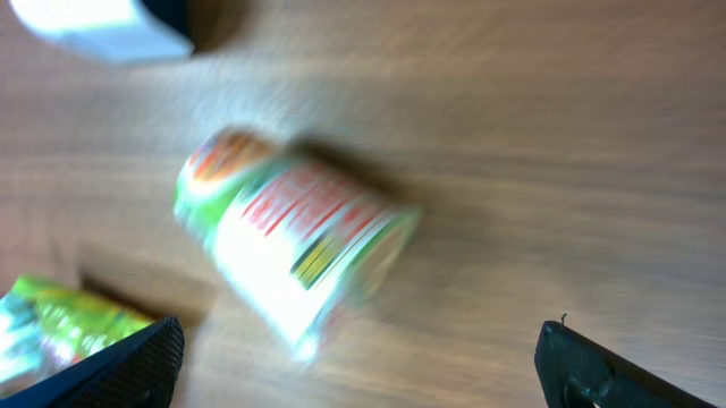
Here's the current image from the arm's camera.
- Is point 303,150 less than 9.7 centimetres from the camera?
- Nope.
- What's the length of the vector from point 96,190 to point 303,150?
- Approximately 192 millimetres.
